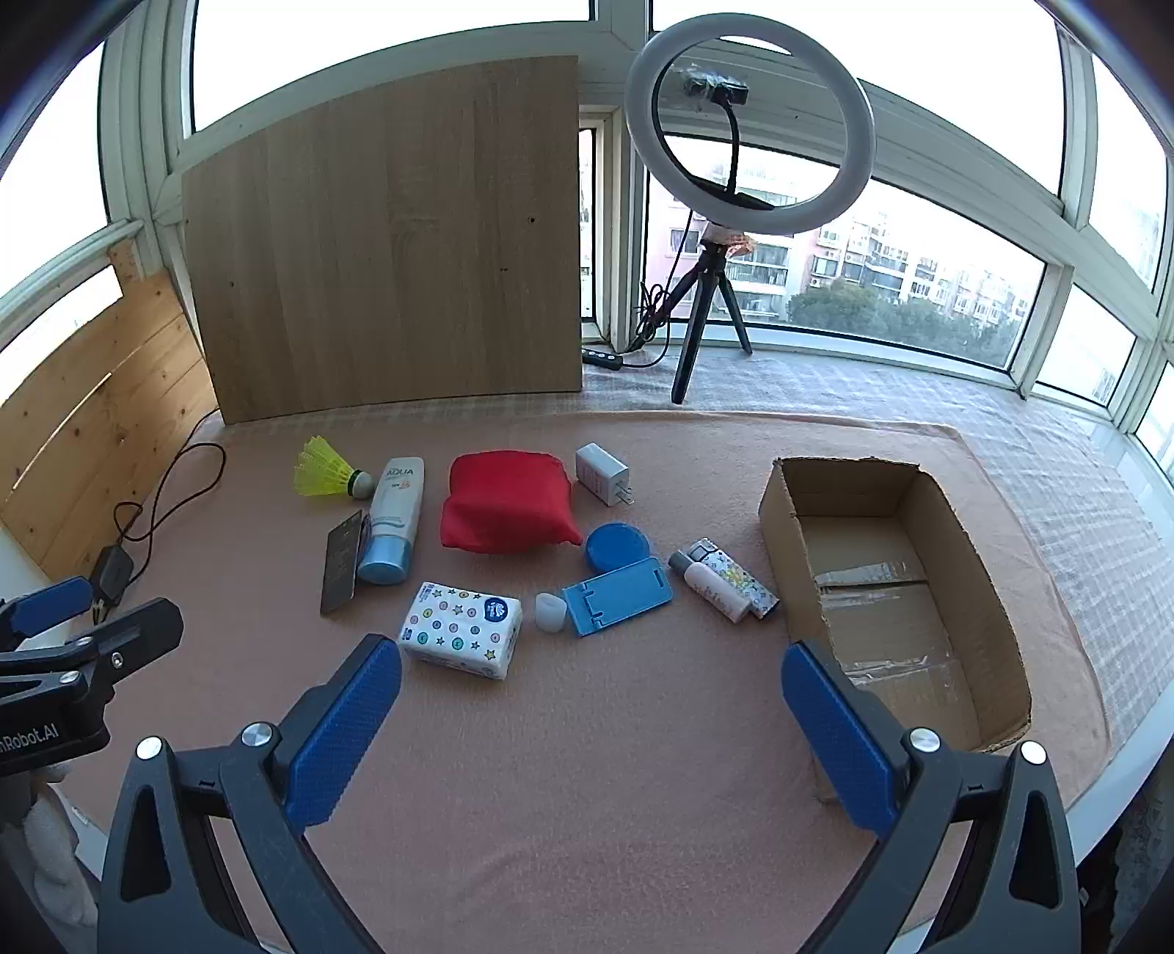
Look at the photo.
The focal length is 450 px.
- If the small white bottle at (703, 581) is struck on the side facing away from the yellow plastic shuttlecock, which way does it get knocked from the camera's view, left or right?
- Left
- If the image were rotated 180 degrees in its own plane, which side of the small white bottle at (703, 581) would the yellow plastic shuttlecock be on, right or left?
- Right
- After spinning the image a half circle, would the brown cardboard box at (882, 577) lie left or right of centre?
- Left
